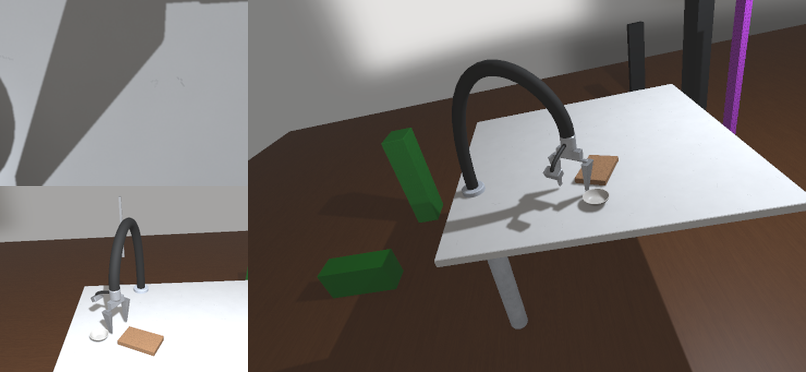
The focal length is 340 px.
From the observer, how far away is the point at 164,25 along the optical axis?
13.2cm

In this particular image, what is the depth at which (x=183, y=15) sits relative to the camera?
13.1 cm

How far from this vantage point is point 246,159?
0.158 meters

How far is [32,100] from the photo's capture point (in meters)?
0.137

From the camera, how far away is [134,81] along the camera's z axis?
13.9 centimetres

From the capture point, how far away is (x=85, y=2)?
12.6 centimetres

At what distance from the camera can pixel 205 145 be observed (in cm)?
15.3

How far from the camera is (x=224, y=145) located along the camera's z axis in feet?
0.505

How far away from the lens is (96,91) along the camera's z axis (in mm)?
139

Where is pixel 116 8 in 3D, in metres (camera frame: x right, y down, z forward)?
(-0.003, -0.031, 0.128)
